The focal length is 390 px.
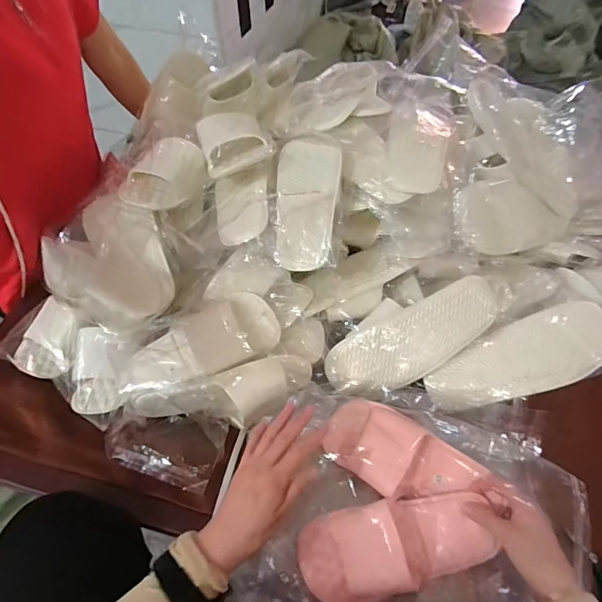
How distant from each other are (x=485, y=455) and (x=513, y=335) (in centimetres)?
18.1

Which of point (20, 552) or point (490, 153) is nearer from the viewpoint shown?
point (20, 552)

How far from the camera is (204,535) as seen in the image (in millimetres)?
374

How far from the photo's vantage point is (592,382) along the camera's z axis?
1.893ft

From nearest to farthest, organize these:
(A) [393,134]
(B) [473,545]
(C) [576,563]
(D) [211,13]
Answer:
(C) [576,563], (B) [473,545], (A) [393,134], (D) [211,13]

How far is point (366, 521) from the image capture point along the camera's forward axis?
419 millimetres

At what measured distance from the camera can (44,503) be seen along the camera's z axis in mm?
455

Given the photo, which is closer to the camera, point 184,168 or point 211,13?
point 184,168

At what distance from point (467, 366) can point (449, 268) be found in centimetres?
15.3

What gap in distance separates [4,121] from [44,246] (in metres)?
0.182

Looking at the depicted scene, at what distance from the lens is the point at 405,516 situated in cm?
45.4

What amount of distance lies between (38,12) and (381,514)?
761mm

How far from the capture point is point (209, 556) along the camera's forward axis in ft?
1.167

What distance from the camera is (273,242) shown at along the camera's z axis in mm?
549

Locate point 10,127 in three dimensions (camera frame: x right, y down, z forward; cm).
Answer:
(-38.5, -22.8, 54.7)

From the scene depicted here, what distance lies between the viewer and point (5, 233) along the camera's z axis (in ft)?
2.041

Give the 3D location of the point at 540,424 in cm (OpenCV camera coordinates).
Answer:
(32.6, 16.8, 50.4)

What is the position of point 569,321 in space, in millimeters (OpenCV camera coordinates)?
(396, 32, 554)

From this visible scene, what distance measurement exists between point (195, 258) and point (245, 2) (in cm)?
128.4

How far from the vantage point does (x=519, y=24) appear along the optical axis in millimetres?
2205

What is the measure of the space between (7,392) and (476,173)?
786 millimetres

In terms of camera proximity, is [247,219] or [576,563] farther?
[247,219]

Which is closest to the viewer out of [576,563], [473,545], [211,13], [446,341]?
[576,563]
